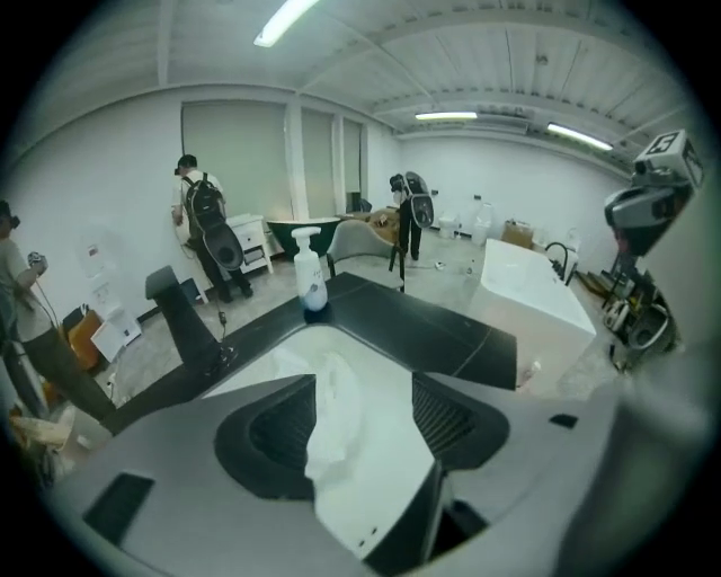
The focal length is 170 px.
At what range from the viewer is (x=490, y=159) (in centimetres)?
274.0

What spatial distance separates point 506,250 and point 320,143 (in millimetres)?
3455

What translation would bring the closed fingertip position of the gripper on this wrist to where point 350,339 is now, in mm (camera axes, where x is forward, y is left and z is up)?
(186, 30, -35)

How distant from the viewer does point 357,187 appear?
144.41 inches

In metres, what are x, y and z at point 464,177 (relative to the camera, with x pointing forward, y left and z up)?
(3.309, -2.445, 2.737)

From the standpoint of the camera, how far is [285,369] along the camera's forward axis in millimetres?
251

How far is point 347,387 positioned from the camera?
0.23 metres

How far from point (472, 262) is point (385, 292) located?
9.296ft

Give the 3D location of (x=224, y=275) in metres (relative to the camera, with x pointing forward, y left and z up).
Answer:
(1.692, 1.651, 0.177)

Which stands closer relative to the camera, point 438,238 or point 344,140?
point 344,140

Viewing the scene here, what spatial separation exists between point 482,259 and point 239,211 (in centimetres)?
410.4

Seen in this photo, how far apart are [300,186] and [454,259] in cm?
287.9

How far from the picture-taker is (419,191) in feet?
6.67

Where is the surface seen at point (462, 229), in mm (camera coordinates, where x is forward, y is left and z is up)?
(3903, -2558, 1583)

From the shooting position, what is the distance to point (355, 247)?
50.44 inches

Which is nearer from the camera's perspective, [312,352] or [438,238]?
[312,352]

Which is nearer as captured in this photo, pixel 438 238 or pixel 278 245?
pixel 278 245

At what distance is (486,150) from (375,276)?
172.73 inches

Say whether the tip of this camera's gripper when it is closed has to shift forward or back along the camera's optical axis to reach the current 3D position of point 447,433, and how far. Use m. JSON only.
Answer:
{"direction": "back", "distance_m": 0.048}

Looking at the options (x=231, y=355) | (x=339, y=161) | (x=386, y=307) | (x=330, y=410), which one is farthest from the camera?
(x=339, y=161)

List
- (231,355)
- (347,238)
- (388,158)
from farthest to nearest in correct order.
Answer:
(388,158)
(347,238)
(231,355)

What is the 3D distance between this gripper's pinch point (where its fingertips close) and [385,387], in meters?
0.15

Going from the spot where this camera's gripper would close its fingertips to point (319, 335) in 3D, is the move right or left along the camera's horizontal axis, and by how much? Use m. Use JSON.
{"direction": "left", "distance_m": 0.091}

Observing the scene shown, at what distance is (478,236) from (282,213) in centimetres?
403.9

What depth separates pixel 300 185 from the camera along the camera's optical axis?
250.9cm

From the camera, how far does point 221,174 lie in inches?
65.42

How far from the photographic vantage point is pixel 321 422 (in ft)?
0.63
